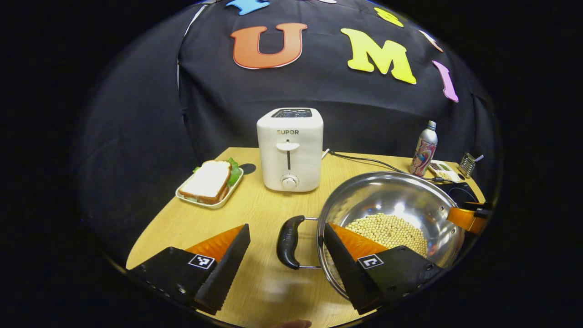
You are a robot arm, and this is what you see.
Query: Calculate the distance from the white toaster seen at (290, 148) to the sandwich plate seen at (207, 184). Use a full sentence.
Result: Measured point to point, the white toaster seen at (290, 148) and the sandwich plate seen at (207, 184) are 174 mm apart.
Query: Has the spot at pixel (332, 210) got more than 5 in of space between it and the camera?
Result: yes
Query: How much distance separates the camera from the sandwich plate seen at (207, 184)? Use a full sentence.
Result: The range from the camera to the sandwich plate seen at (207, 184) is 241 mm.
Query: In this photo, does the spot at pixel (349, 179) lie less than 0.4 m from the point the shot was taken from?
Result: yes
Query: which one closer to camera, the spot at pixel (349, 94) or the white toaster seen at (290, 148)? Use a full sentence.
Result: Between the white toaster seen at (290, 148) and the spot at pixel (349, 94), the nearer to the camera turns out to be the white toaster seen at (290, 148).
